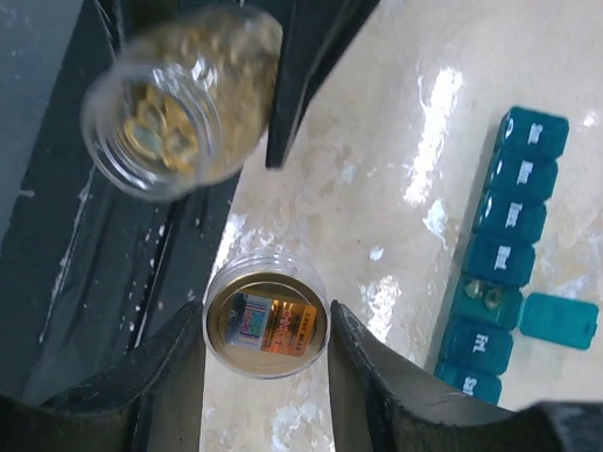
Set the gripper width for the lid @ (560, 320): how wide is it? Use cm. Just the number. -> 2.7
how far between the bottle @ (174, 120) and the lid @ (560, 320)
Use cm. Just the number. -> 25.8
Which one is deeper in the image, the lid @ (560, 320) or the bottle @ (174, 120)? -> lid
